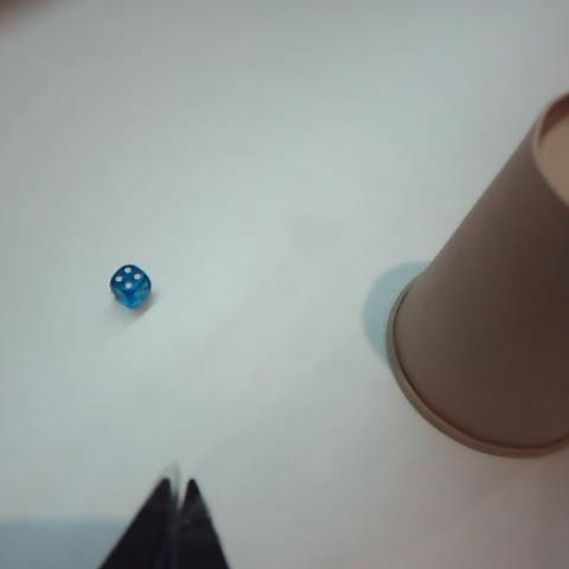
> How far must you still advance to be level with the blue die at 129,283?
About 11.0 centimetres.
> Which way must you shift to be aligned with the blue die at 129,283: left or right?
Left.
